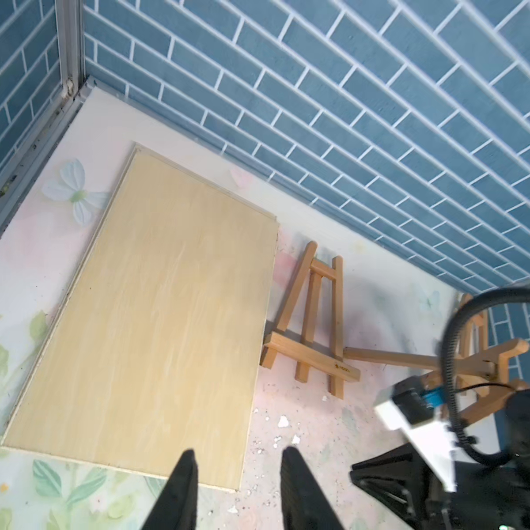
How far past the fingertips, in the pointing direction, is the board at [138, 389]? 0.25 metres.
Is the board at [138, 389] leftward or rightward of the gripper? Left.
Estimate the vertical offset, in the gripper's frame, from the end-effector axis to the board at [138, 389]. Down by 0.22 metres.
